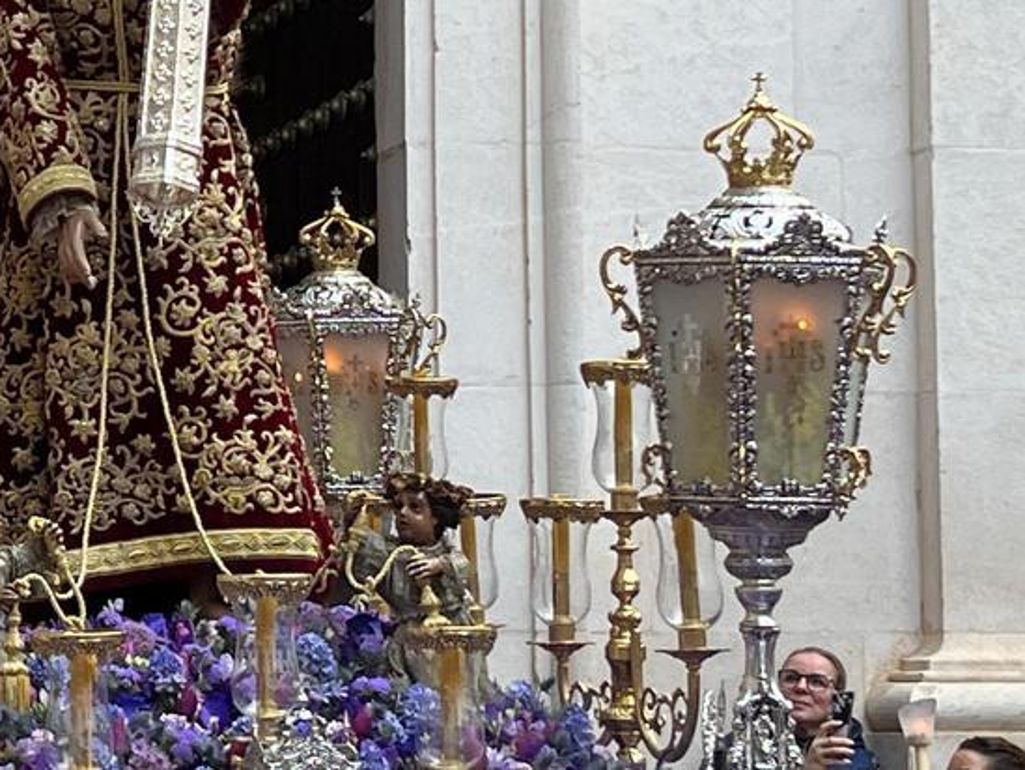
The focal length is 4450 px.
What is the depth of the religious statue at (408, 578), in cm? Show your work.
Edges: (404, 473), (418, 681)
Actual size ≈ 38.7 cm
Size in pixels = √((418 - 404)² + (681 - 473)²) = 208 px
Depth = focal length × actual size / size in pixels = 4450 × 38.7 / 208 = 828.0 cm
